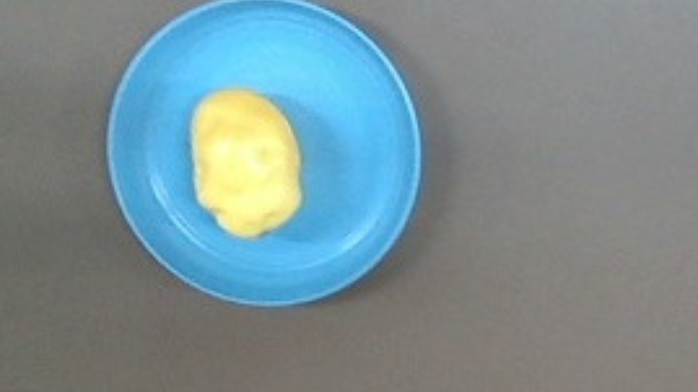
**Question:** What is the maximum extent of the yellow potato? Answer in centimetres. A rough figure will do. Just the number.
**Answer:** 9

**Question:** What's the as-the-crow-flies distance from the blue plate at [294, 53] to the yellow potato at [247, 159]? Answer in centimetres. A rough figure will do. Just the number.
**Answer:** 8

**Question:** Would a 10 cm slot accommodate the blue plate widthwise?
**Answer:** No

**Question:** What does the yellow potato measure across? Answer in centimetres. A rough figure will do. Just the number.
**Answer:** 6

